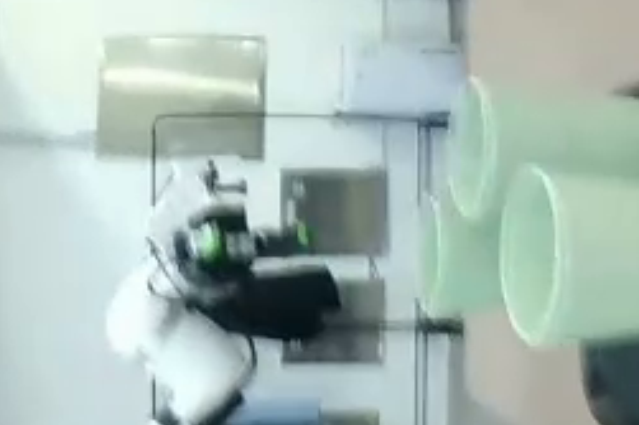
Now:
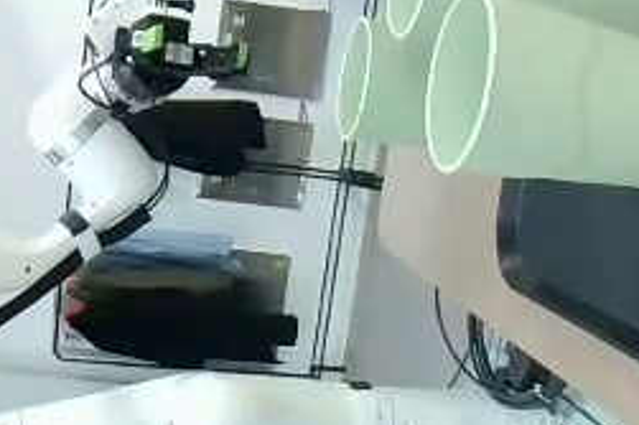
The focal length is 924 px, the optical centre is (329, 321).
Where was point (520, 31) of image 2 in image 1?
[580, 201]
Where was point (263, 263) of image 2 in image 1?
[353, 422]
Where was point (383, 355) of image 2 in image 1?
out of view
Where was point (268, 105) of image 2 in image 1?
[338, 267]
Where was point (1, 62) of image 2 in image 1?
[71, 254]
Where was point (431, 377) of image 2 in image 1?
out of view
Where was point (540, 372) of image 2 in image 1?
out of view
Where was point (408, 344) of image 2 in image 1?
out of view
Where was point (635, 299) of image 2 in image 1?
out of view
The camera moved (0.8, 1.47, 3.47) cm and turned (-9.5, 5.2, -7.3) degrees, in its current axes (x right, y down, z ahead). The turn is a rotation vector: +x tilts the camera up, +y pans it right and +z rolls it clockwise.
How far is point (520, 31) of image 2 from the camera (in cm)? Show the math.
Match in image 1: (580, 201)
Lens distortion: too large to triangulate
Depth by eye ~ 37.6 cm
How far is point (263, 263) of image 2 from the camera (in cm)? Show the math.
Match in image 1: (353, 422)
Lens distortion: small
With the camera's turn undone = (353, 422) rotated by (9.5, -5.2, 7.3) degrees = (266, 266)
Shift in x = 266 - 263 = 3 px, too small to triangulate
Depth by eye ~ 439.0 cm
